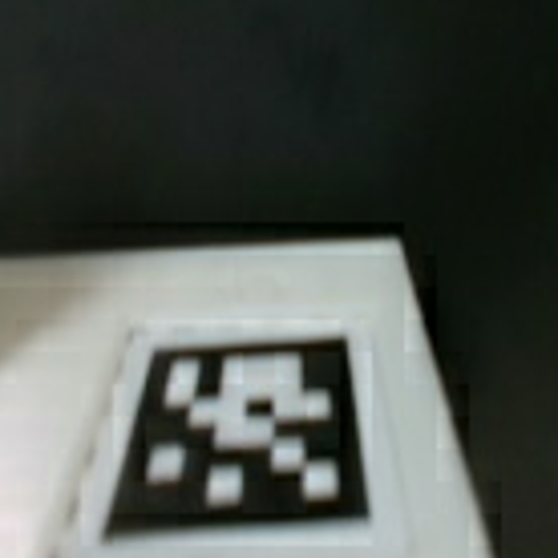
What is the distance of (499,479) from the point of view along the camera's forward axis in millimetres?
95

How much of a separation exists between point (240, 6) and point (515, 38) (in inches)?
1.43

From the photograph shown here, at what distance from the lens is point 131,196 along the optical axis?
9.0cm

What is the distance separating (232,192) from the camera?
89 mm

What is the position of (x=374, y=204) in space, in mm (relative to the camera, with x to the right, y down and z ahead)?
(13, -6, 88)

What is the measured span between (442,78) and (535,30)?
0.041 feet

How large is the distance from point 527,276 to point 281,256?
35mm

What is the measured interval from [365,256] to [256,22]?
0.074 feet

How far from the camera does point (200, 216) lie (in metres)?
0.090

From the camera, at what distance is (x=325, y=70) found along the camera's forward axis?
0.279 feet

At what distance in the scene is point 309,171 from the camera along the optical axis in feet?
0.288

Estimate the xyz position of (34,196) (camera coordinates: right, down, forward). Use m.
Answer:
(-0.034, -0.006, 0.090)

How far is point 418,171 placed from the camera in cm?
8.7

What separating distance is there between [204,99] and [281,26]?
1.2 cm

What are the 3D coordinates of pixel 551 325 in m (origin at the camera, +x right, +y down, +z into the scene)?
(0.039, 0.004, 0.090)

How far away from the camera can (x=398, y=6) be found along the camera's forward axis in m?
0.083

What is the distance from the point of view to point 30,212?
0.091 metres
